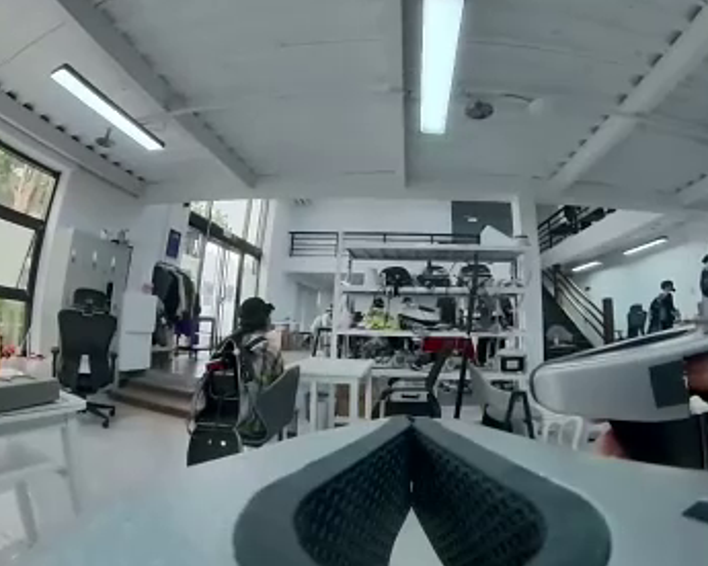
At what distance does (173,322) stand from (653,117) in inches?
254.44

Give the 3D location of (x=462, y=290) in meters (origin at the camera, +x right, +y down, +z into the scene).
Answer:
(1.023, 0.075, 2.803)

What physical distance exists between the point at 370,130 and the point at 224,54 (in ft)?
4.71

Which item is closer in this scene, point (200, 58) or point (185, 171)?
point (200, 58)

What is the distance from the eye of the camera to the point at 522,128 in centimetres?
241.0

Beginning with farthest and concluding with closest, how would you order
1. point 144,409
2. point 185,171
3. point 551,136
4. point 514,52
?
point 185,171
point 144,409
point 551,136
point 514,52

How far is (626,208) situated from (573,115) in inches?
80.10

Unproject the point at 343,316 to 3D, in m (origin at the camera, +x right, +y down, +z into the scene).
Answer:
(-0.104, 0.333, 3.054)

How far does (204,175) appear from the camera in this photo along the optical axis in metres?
4.01

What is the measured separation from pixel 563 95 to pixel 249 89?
2.56 m

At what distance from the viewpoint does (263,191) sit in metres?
3.94

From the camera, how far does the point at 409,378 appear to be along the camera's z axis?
2.78m

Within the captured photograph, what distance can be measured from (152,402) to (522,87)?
4.71 m

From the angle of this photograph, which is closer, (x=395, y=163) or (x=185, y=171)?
(x=395, y=163)

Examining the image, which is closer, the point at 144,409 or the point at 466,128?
the point at 466,128

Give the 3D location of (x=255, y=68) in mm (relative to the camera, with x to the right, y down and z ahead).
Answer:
(-797, -1598, 2037)

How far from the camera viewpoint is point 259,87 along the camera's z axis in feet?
7.36

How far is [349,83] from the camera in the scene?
214.5 centimetres

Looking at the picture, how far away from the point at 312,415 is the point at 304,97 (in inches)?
109.88

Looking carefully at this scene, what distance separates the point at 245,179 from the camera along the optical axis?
3.67 m

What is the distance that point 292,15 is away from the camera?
1545 mm

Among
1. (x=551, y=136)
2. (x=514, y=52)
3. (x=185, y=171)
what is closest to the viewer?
(x=514, y=52)

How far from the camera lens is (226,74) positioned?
6.908ft
